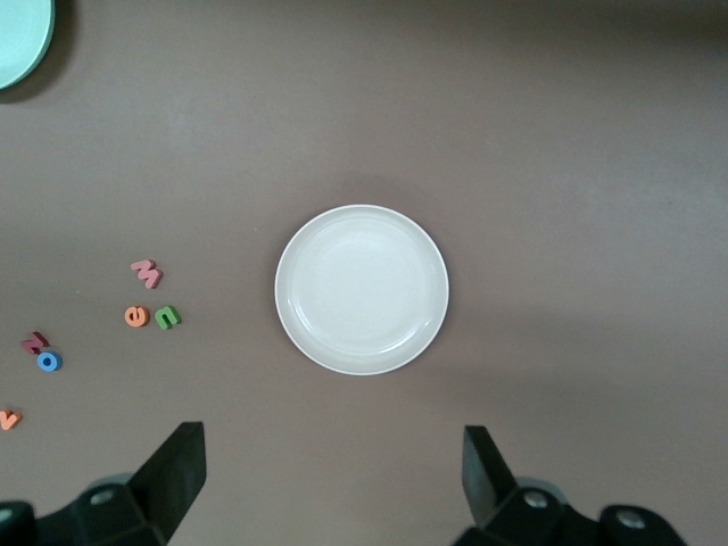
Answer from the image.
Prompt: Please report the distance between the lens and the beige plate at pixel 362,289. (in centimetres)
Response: 51.9 cm

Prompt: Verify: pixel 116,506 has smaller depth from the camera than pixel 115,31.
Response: Yes

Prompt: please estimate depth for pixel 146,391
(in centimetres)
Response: 55.7 cm

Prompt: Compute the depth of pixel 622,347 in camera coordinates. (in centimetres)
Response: 52.1 cm

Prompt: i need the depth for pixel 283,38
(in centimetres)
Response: 48.7 cm

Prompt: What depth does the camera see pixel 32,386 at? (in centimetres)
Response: 56.2 cm

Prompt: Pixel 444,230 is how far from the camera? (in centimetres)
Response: 51.0 cm

